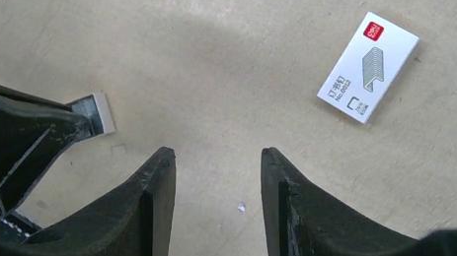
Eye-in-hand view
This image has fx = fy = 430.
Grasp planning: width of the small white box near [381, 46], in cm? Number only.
3.0

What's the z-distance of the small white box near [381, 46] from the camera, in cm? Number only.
23.0

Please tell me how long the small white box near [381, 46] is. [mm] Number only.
54

